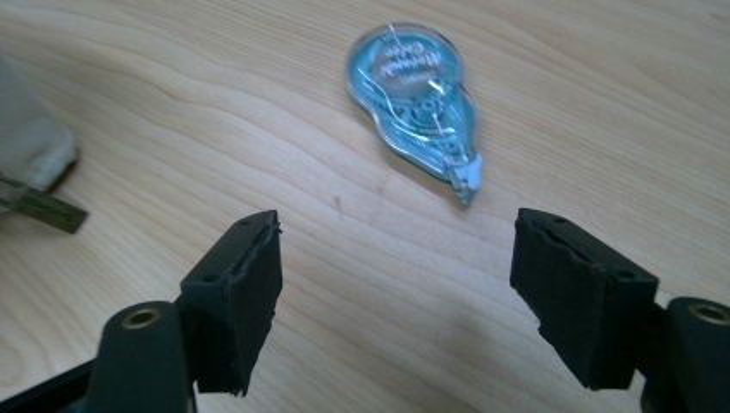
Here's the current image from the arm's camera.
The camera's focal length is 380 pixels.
Prompt: Point to the blue dispenser, then give the depth in millimeters.
Response: <417, 92>, 152 millimetres

Prompt: If I'm looking through this camera, how far away is the point at <572, 167> in millimeters?
Response: 151 millimetres

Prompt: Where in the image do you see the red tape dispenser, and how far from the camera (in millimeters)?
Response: No red tape dispenser in view, so I can't say.

Prompt: If I'm looking through this camera, how far away is the point at <367, 23> in millimeters?
Response: 195 millimetres

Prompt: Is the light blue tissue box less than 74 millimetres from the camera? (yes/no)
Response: I can't see the light blue tissue box here.

